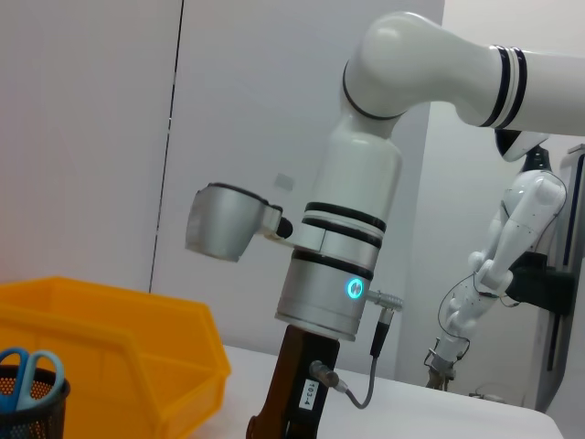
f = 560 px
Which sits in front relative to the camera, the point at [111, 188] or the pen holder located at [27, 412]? the pen holder located at [27, 412]
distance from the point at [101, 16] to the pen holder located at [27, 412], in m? ~0.521 m
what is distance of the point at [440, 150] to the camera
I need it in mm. ~2354 mm
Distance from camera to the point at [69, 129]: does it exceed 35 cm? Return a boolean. true
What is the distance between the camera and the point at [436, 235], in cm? ~236.7 cm
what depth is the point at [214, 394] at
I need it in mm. ~520 mm
